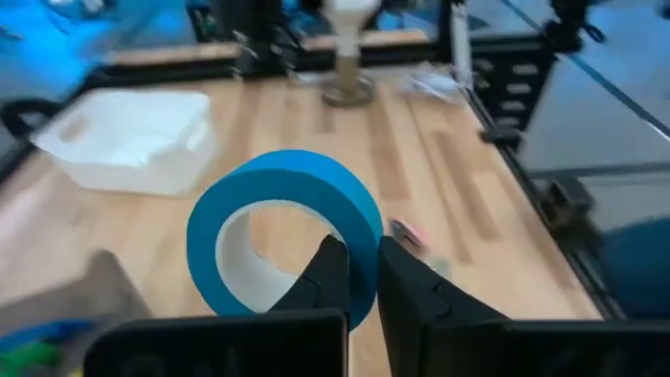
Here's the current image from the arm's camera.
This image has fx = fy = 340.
**Question:** Tell me the distance from the viewpoint to the blue tape roll seen at (283, 226).
(A) 742 mm (B) 226 mm (C) 409 mm (D) 1344 mm
**Answer:** C

**Question:** quick check: the point at (115, 242) or the point at (287, 21) closer to cam?
(A) the point at (287, 21) (B) the point at (115, 242)
**Answer:** B

**Question:** Is the point at (422, 302) in front of the point at (501, 86), as seen from the camera?
(A) No (B) Yes
**Answer:** B

**Question:** Could you estimate how far the point at (192, 183) is from the camera?
(A) 458 mm (B) 320 mm
**Answer:** A

